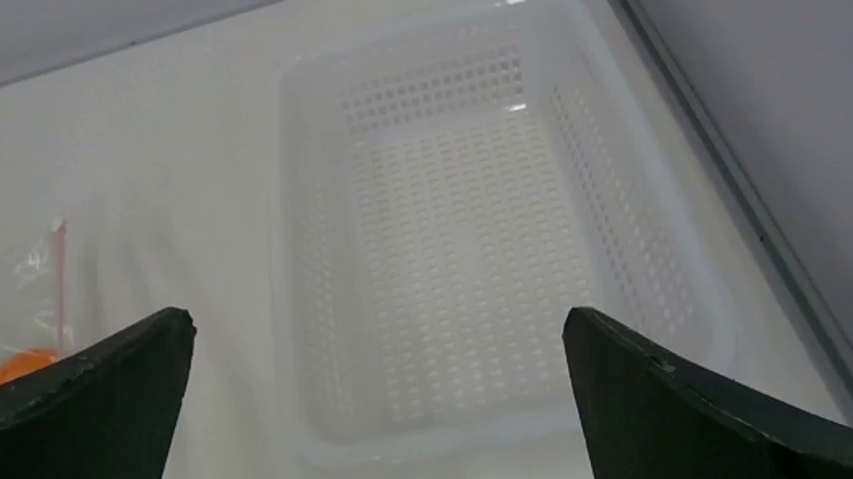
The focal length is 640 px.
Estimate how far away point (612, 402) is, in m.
0.120
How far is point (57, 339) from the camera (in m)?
0.559
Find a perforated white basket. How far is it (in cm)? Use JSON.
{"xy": [476, 186], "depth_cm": 55.4}
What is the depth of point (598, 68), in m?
0.467
